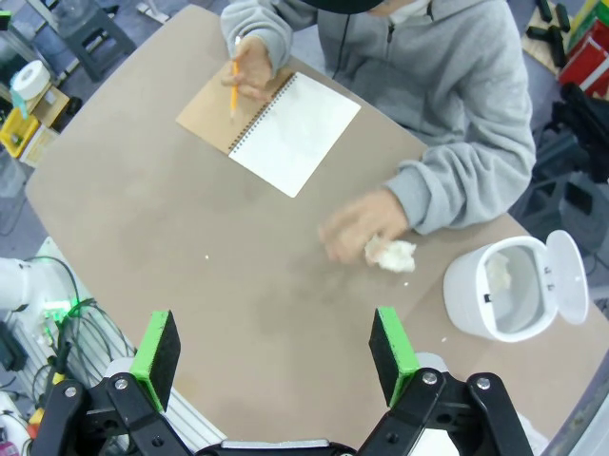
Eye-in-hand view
1. Which of the spot at pixel (195, 123) and the crumpled paper near (390, 255) is at the front, depth-wise?
crumpled paper near (390, 255)
2. Tell me the distance between the crumpled paper near (390, 255) and the spot at pixel (22, 218). [meters] Digits only.
2.087
3. Which is farther away in this picture, the spot at pixel (388, 431) or the spot at pixel (521, 114)?
spot at pixel (521, 114)
4. Which of the spot at pixel (422, 294) and the spot at pixel (22, 218) is the camera farther from?
spot at pixel (22, 218)
5. Measure the straight-line distance from the spot at pixel (457, 331) to the spot at pixel (388, 431). [meters] Digits only.
0.497
6. The spot at pixel (457, 331) — depth (meters)? Digits only.
0.505
7. Distance of the spot at pixel (308, 196) relative to the spot at pixel (521, 114) (meters)? Digits only.
0.380
8. I'd like the distance from the camera to the spot at pixel (308, 196). [meters] Digits only.
0.562
